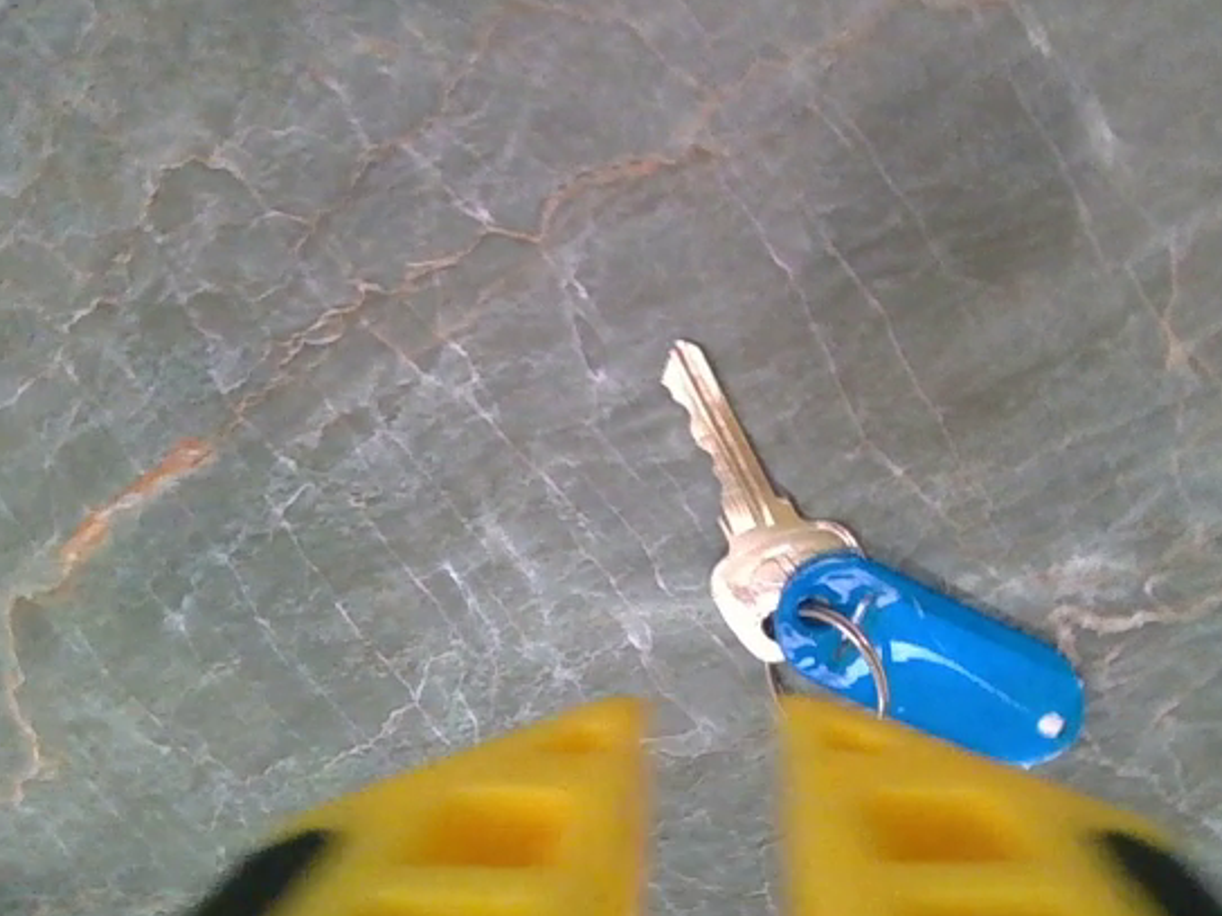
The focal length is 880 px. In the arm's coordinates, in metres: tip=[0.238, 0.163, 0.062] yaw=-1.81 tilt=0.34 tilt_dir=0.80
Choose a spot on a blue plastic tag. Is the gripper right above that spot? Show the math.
Blue plastic tag: at (946, 660)
Spot straight below the gripper: (802, 553)
Error right in the image ≈ 0.023 m
Error up in the image ≈ -0.014 m
Image right, in the arm's axes = (cos(yaw), sin(yaw)) = (cos(-1.81), sin(-1.81)) = (-0.237, -0.972)
Image up, in the arm's axes = (-sin(yaw), cos(yaw)) = (0.972, -0.237)
Move = error right × image right + error up × image up = 0.023 × (-0.237, -0.972) + (-0.014) × (0.972, -0.237) = (-0.019, -0.019) m
Target = tip + move = (0.238, 0.163) + (-0.019, -0.019) = (0.219, 0.144) m
Length of the move = √((-0.019)² + (-0.019)²) = 0.027 m
Lined up (within 0.02 m)? 0.027 ≥ 0.02, so no
